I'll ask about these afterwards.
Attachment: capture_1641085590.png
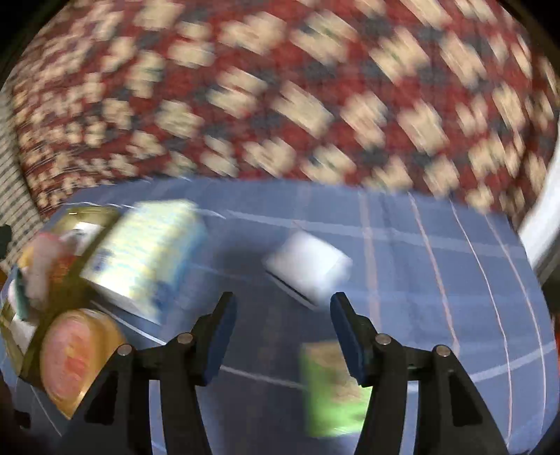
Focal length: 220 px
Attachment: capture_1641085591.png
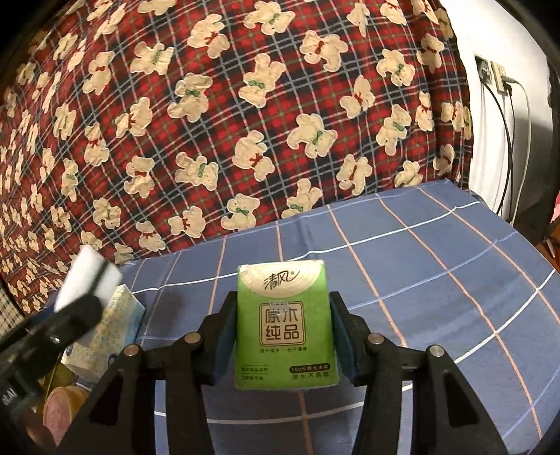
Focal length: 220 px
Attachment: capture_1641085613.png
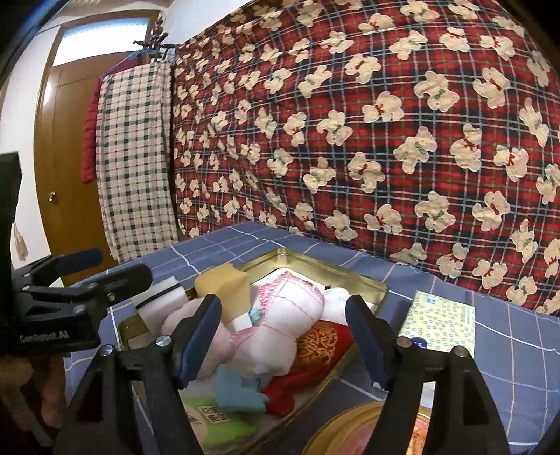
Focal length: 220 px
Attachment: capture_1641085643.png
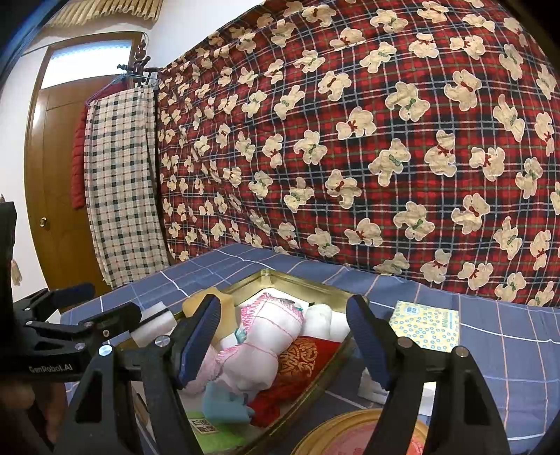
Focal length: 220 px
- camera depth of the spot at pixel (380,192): 34.2 centimeters.
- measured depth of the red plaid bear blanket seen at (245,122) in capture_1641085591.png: 27.4 centimeters.
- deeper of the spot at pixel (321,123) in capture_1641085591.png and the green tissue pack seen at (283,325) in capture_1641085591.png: The spot at pixel (321,123) in capture_1641085591.png.
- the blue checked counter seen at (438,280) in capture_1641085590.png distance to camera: 20.8 centimeters.
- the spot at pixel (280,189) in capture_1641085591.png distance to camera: 33.9 centimeters.
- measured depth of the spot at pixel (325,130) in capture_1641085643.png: 35.9 centimeters.
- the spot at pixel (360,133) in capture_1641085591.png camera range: 29.0 centimeters.
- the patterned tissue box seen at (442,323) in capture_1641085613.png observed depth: 16.7 centimeters.
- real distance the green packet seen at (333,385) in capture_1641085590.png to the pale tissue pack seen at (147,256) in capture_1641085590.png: 18.5 centimeters.
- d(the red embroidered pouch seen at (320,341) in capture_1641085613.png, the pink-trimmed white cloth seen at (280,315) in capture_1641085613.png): 4.5 centimeters.
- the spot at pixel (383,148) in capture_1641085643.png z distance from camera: 30.7 centimeters.
